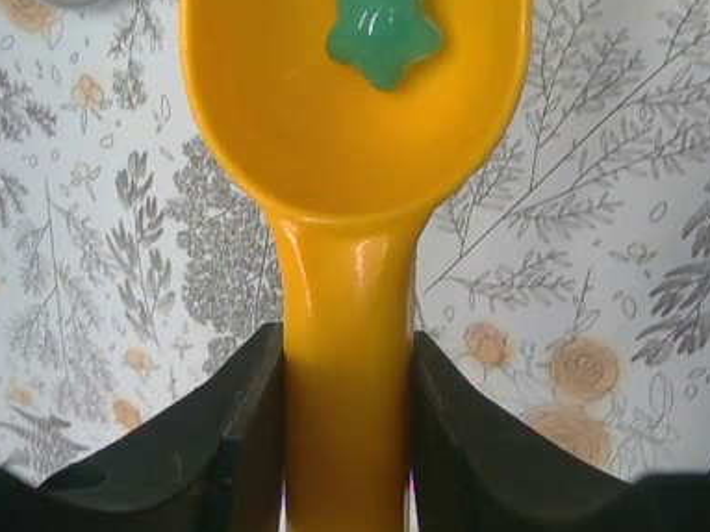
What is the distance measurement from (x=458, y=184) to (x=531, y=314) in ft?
0.601

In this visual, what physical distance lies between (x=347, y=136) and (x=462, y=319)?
0.193 m

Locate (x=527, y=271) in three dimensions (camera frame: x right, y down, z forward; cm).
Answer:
(6.7, 0.2, 28.2)

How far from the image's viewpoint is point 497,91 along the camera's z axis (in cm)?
11.6

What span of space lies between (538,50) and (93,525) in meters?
0.231

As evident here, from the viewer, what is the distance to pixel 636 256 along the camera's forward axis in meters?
0.264

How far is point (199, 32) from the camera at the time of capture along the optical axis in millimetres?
115

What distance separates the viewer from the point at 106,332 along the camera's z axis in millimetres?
389

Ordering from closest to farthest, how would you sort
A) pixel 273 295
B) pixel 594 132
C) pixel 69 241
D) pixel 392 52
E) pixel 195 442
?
1. pixel 195 442
2. pixel 392 52
3. pixel 594 132
4. pixel 273 295
5. pixel 69 241

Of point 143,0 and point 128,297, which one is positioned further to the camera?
point 128,297

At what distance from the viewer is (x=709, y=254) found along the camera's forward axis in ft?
0.832

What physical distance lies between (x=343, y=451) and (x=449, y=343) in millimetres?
193

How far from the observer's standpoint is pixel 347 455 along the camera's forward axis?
0.123m

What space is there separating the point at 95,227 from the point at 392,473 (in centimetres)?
27.2

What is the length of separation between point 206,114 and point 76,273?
0.287 meters

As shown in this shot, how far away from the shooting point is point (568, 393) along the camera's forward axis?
301 millimetres

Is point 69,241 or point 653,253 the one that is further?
point 69,241

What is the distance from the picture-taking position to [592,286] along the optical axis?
275 mm

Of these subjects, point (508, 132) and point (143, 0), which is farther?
point (143, 0)

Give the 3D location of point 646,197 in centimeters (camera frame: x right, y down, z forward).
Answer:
(10.1, -2.4, 25.3)

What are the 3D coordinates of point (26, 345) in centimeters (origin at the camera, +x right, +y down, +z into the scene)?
(-19.0, 4.6, 42.0)

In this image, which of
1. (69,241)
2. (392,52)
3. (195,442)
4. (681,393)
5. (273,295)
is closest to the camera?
(195,442)

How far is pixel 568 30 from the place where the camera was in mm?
236
